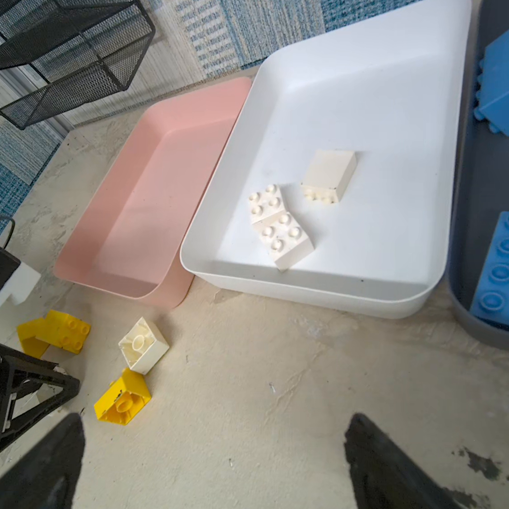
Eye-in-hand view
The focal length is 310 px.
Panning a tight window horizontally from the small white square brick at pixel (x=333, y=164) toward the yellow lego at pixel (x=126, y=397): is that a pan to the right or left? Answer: left
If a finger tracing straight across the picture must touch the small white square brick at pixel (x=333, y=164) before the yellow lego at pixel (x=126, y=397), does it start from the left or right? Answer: right
